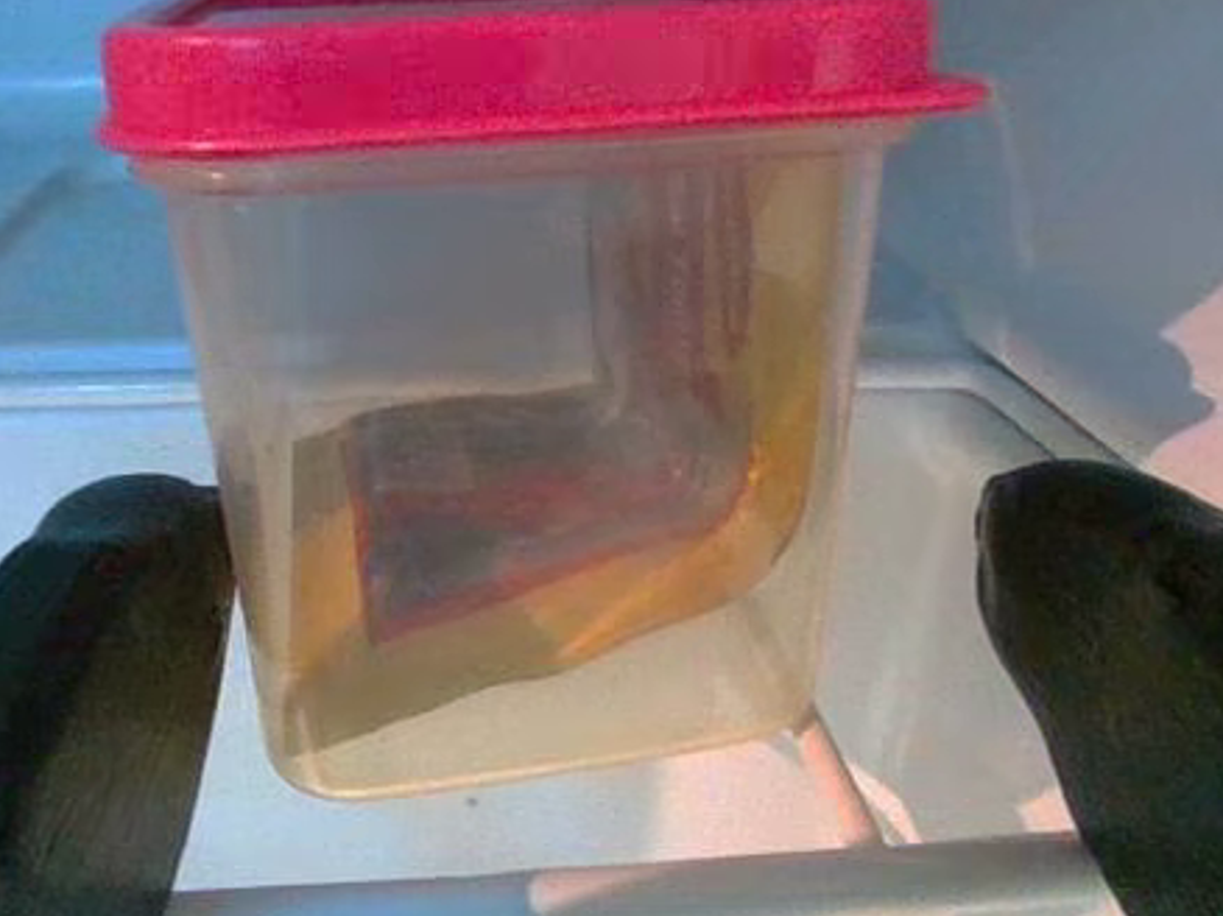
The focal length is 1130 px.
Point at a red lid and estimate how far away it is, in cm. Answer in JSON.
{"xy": [367, 62], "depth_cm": 7.0}
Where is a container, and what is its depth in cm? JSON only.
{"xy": [520, 233], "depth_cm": 8.1}
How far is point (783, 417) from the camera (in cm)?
10.0
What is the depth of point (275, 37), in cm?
6.9
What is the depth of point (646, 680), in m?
0.108
